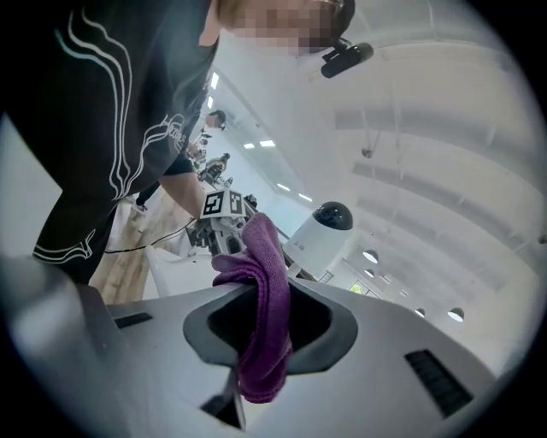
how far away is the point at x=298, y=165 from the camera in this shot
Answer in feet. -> 9.3 ft.
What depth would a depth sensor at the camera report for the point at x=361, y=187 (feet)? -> 12.6 ft.
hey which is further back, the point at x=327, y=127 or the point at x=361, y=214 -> The point at x=361, y=214.
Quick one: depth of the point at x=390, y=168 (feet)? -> 8.1 ft.
